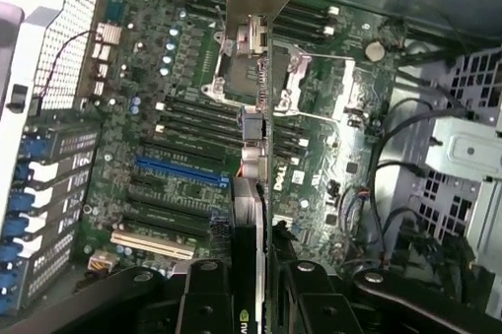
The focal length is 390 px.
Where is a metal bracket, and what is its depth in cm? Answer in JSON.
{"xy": [467, 149], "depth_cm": 32.5}
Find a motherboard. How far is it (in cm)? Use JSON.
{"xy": [170, 97], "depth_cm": 39.0}
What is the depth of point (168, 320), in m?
0.096
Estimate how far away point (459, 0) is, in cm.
31.0
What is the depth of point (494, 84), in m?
0.343
